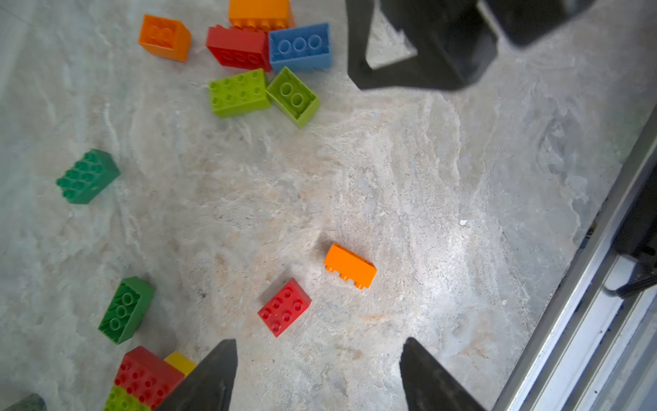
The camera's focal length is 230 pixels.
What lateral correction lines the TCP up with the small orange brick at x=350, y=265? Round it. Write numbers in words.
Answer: three centimetres to the right
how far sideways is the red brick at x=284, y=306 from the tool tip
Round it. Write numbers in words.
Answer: four centimetres to the left
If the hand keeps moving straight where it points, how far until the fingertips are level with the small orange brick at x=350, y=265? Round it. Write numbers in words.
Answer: eleven centimetres
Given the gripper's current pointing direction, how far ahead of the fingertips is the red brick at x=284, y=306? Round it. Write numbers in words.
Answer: eleven centimetres
